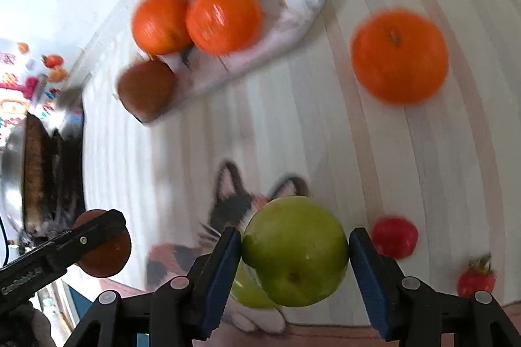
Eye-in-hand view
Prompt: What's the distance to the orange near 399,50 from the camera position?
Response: 12.0 cm

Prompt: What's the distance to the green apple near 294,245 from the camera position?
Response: 9.9 cm

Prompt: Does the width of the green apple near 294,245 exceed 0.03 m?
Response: yes

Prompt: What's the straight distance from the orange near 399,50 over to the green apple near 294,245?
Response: 11.1 cm

